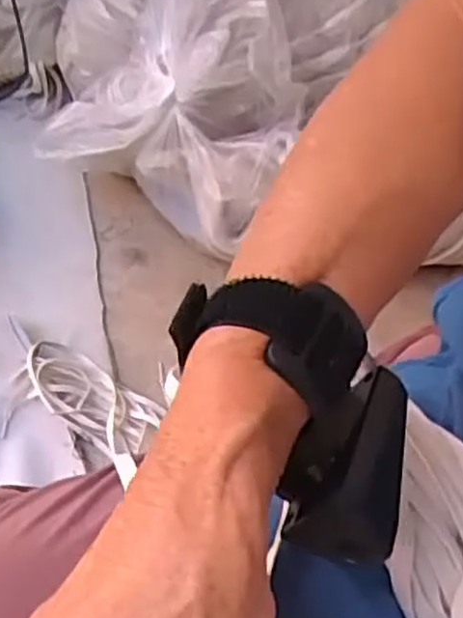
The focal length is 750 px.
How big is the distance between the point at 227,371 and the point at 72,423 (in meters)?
0.58

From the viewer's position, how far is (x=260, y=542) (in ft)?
0.64

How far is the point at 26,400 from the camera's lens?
30.69 inches

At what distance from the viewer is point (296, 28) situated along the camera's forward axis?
826 mm

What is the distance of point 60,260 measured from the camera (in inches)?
37.27

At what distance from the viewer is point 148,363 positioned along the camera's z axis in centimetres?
85.4

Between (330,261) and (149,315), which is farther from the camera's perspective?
(149,315)

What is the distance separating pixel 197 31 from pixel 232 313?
668 mm

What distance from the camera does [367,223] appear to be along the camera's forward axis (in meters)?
0.25

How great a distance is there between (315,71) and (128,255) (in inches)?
11.97

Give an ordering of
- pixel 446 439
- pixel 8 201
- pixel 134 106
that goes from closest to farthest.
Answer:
pixel 446 439 → pixel 134 106 → pixel 8 201

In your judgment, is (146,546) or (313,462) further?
(313,462)

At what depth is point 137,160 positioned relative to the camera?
91.4 centimetres

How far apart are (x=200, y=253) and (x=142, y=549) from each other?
74.0cm

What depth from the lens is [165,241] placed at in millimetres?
948

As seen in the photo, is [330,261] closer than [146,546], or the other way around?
[146,546]

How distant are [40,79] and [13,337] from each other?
0.43 metres

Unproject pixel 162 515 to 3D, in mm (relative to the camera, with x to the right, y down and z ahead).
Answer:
(-18, 54, 193)

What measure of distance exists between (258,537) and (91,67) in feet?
2.93

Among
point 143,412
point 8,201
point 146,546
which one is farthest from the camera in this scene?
point 8,201

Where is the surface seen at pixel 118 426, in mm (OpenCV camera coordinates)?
(-119, 123, 774)

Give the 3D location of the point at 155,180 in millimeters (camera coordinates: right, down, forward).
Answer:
(-93, -152, 920)

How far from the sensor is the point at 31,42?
1017 mm
